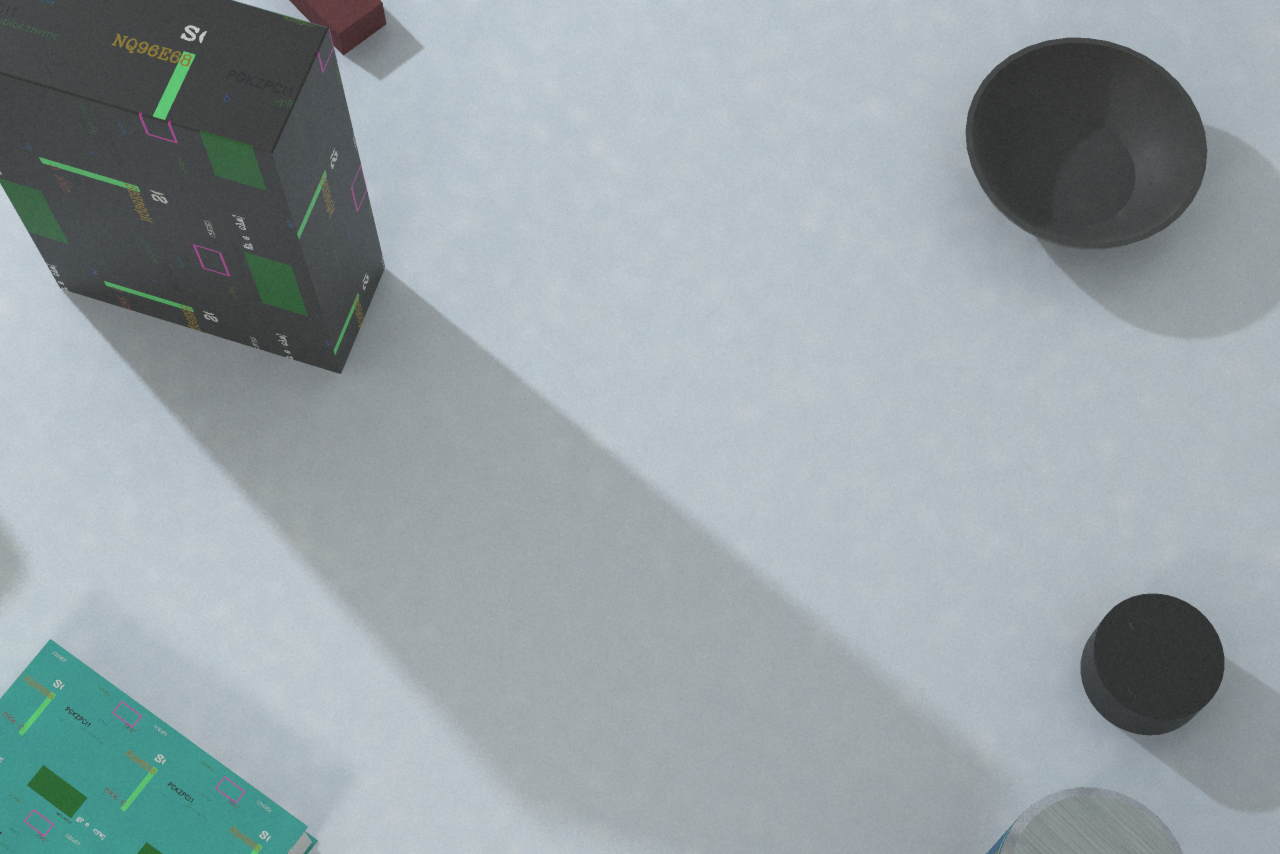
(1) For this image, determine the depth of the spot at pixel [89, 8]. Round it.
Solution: It's roughly 81 cm from the lens.
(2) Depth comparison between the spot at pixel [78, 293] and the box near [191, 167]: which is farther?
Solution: It's the spot at pixel [78, 293].
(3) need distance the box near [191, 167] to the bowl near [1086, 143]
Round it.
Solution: Looks like 45 cm.
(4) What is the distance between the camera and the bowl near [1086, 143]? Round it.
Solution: Roughly 102 cm.
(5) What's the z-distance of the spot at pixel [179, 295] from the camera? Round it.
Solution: The depth is 95 cm.
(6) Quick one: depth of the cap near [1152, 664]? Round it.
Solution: It's 90 cm away.
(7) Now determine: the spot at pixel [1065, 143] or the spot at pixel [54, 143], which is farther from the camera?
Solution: The spot at pixel [1065, 143], I'd say.
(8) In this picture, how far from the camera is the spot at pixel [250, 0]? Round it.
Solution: Maybe 106 cm.
